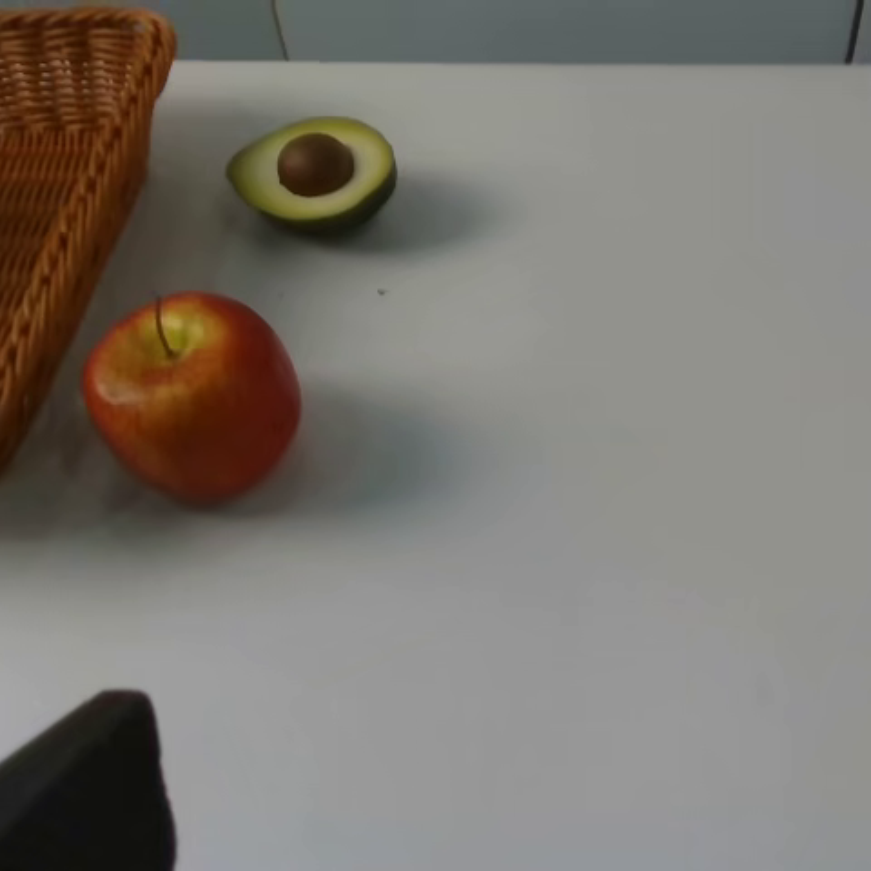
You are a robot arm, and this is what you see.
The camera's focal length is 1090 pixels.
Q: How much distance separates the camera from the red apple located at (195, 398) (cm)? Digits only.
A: 41.3
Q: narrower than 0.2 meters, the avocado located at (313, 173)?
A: yep
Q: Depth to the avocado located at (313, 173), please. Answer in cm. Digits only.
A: 53.4
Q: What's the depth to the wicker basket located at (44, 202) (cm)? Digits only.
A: 56.6
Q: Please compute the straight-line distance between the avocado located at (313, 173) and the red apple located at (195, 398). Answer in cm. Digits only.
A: 16.7
